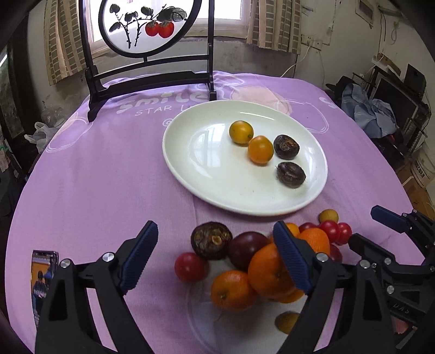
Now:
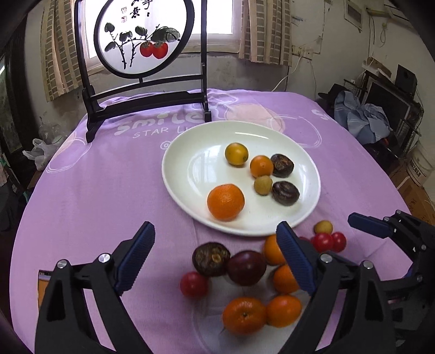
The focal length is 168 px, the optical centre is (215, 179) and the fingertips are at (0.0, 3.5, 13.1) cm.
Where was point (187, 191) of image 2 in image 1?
[188, 167]
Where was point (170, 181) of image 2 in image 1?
[171, 157]
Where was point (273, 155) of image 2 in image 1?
[278, 136]
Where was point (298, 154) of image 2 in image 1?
[304, 137]
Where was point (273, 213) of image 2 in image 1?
[278, 194]
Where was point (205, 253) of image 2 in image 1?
[205, 233]
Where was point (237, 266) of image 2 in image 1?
[238, 248]
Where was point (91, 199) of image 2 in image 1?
[89, 177]
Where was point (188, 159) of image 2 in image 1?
[190, 136]
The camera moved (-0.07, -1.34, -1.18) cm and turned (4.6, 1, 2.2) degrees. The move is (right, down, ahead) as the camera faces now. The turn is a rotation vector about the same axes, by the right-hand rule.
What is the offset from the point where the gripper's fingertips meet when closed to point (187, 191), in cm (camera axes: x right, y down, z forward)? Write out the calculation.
Same point in image 1: (188, 167)
Lens distortion: small
Corrected for the turn = (188, 167) rotated by (-4.6, -1, -2.2) degrees = (185, 182)
Shift in y = 182 - 191 = -9 px, too small to triangulate
Depth by eye ≈ 23.7 cm
Right of the camera = (x - centre x) * depth / focal length = (187 - 215) * 23.7 / 168 = -4.0 cm
Down from the camera = (y - centre y) * depth / focal length = (191 - 179) * 23.7 / 168 = 1.7 cm
Offset = (right, down, depth) - fingertips = (-4.0, 1.7, 23.7) - (0.0, 3.5, 13.1) = (-4.0, -1.8, 10.6) cm
Would closing now pinch that exact spot? no
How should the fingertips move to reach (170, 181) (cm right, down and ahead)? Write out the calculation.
Same point in image 1: (171, 157)
Lens distortion: small
Corrected for the turn = (171, 157) rotated by (-4.6, -1, -2.2) degrees = (168, 172)
Shift in y = 172 - 181 = -9 px, too small to triangulate
Depth by eye ≈ 22.1 cm
Right of the camera = (x - centre x) * depth / focal length = (170 - 215) * 22.1 / 168 = -5.9 cm
Down from the camera = (y - centre y) * depth / focal length = (181 - 179) * 22.1 / 168 = 0.3 cm
Offset = (right, down, depth) - fingertips = (-5.9, 0.3, 22.1) - (0.0, 3.5, 13.1) = (-5.9, -3.2, 9.0) cm
Would closing now pinch that exact spot? no
